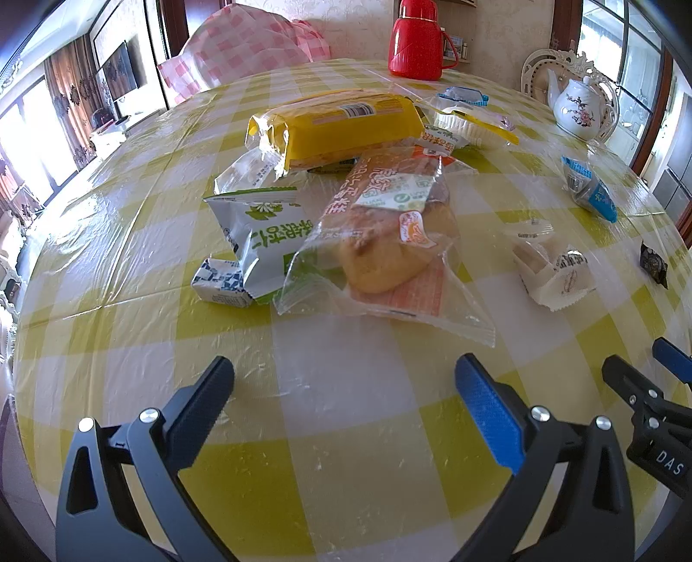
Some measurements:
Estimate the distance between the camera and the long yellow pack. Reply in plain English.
In this image, the depth of the long yellow pack is roughly 13.8 cm.
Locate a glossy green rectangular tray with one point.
The camera can't see the glossy green rectangular tray from here.
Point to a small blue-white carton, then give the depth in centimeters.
x=218, y=285, 12.4 cm
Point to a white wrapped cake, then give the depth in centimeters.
x=553, y=272, 11.4 cm
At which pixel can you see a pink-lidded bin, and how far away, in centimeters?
I can't find the pink-lidded bin in this picture.
